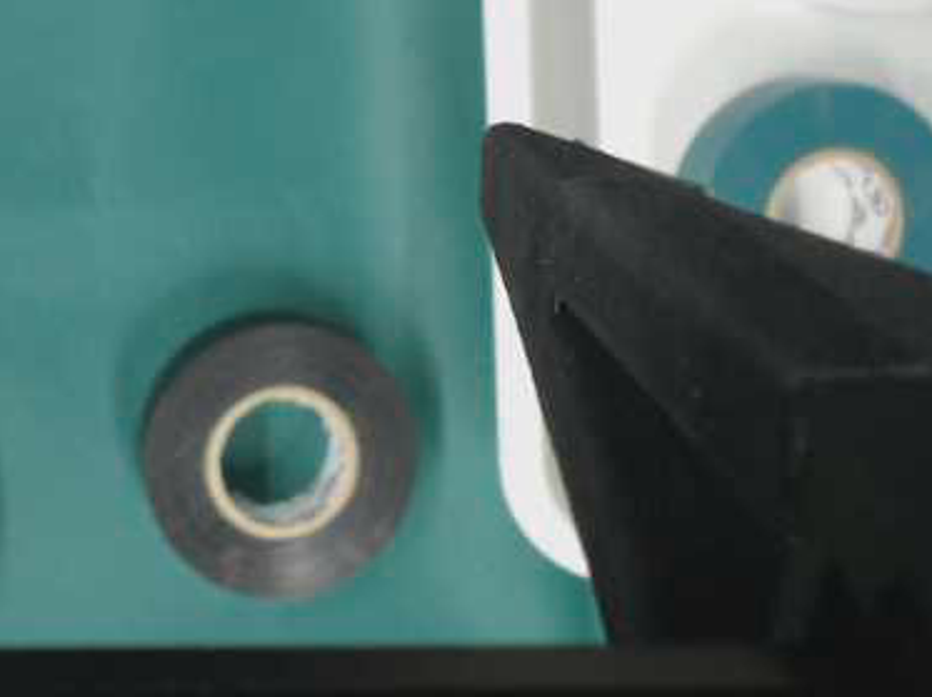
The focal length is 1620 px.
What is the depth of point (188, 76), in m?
0.393
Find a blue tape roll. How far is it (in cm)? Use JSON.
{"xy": [775, 128], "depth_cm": 39.8}
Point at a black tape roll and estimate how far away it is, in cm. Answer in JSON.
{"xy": [288, 548], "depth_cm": 38.8}
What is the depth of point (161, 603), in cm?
39.9
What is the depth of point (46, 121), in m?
0.388
